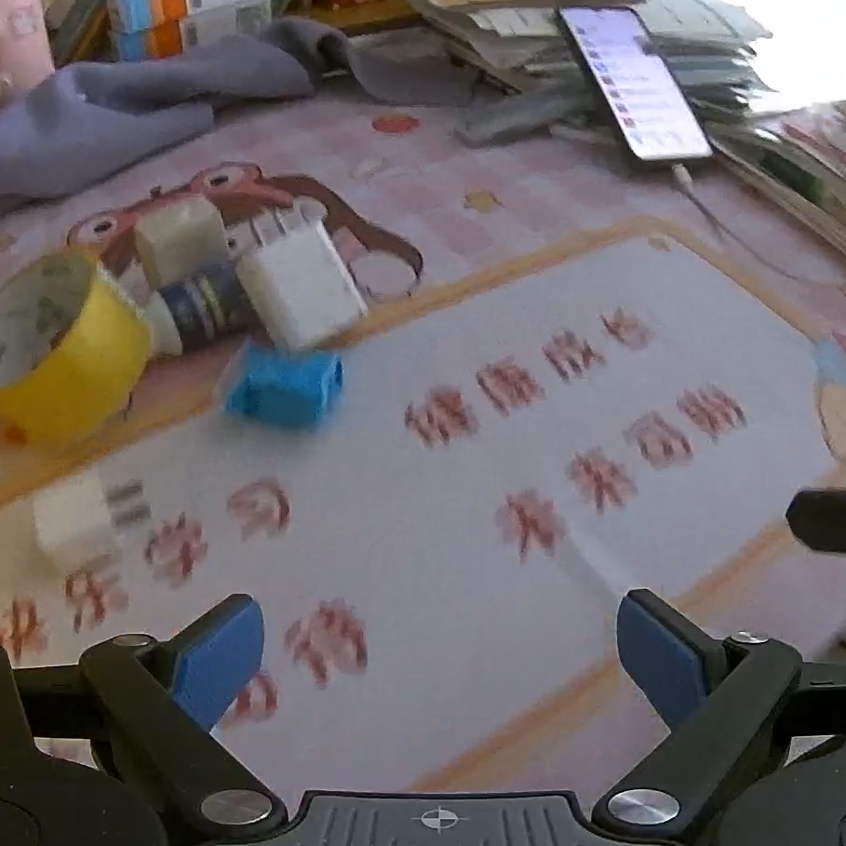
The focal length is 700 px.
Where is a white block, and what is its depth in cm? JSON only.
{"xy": [302, 292], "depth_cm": 29.6}
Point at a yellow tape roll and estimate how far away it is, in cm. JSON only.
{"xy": [60, 353], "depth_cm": 24.1}
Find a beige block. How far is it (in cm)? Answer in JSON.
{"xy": [181, 236], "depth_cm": 30.6}
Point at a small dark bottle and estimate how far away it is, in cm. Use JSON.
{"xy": [204, 302], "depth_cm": 30.3}
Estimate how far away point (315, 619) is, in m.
0.23
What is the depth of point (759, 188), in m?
0.44
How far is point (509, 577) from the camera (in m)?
0.24
